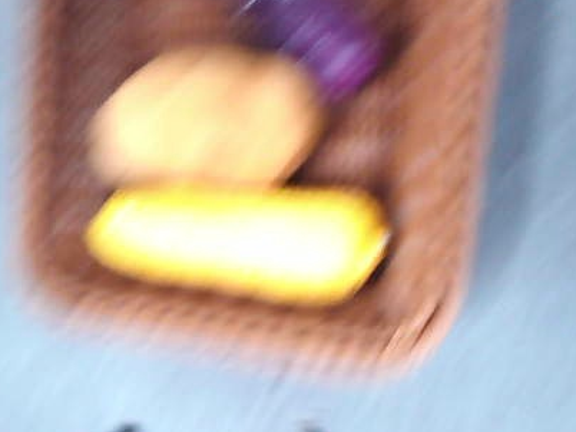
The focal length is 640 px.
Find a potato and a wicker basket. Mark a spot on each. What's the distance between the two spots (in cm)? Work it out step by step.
Potato: pixel (208, 114), depth ≈ 25.2 cm
Wicker basket: pixel (409, 141), depth ≈ 29.2 cm
Gap in the image plane ≈ 8.9 cm
Depth gap = 29.2 - 25.2 = 4.0 cm
Straight-line distance = sqrt(gap in the image plane^2 + depth gap^2) = sqrt(8.9^2 + 4.0^2) = 9.8 cm
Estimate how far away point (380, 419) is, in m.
0.310
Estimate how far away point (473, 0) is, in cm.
23.1
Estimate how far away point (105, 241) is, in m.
0.298
